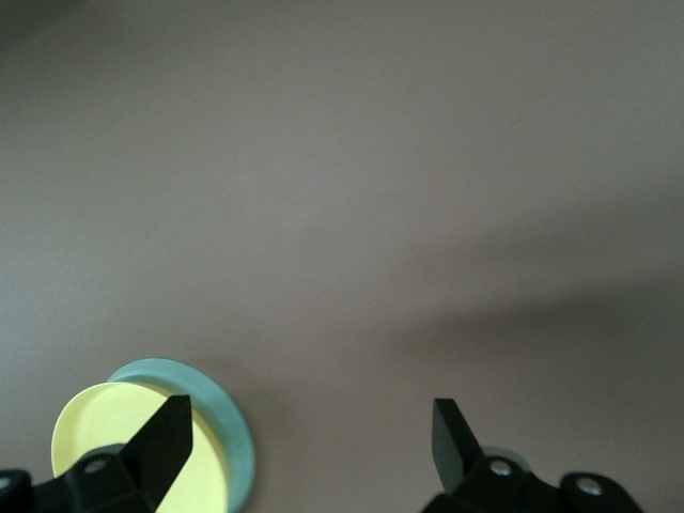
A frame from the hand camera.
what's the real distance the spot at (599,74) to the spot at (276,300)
Approx. 29.2 cm.
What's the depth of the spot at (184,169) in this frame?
Approx. 36.3 cm.
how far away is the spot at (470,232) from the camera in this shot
Approx. 31.0 cm.
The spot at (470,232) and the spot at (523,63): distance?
Approx. 12.3 cm.
